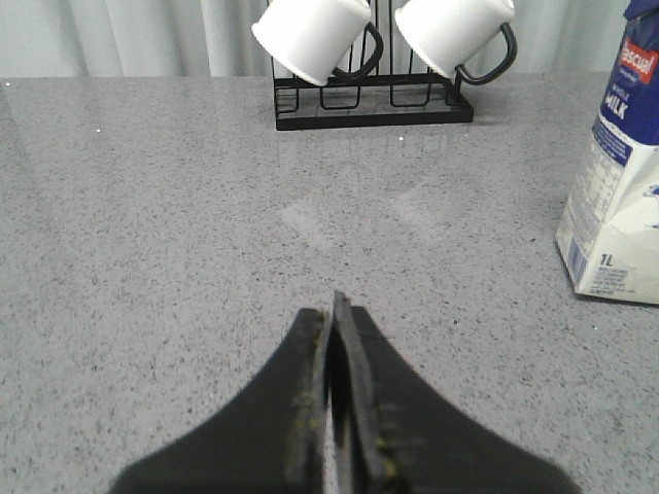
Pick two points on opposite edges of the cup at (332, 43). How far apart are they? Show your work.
Physical size ≈ 12.9 cm
Edge pixels: (261, 43), (382, 43)
Apparent size = 382 - 261 = 121 px
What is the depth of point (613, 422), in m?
0.264
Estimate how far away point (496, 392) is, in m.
0.279
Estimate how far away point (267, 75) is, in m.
0.726
